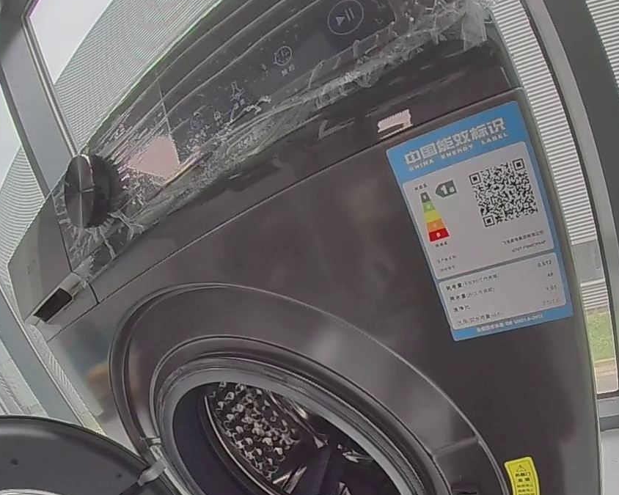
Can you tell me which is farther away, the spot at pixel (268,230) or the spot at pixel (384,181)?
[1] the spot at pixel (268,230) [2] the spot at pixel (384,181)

[1] the spot at pixel (268,230)

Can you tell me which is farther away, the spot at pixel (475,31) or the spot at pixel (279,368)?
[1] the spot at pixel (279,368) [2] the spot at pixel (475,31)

[1] the spot at pixel (279,368)

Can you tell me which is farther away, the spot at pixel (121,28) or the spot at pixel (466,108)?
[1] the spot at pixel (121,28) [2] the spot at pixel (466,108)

[1] the spot at pixel (121,28)

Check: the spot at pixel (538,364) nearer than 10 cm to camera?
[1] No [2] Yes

[1] No

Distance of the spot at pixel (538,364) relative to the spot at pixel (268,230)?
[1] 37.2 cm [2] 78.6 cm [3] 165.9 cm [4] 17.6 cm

[4] 17.6 cm

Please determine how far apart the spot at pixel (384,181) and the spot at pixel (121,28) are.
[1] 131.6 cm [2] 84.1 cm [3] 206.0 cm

[1] 131.6 cm

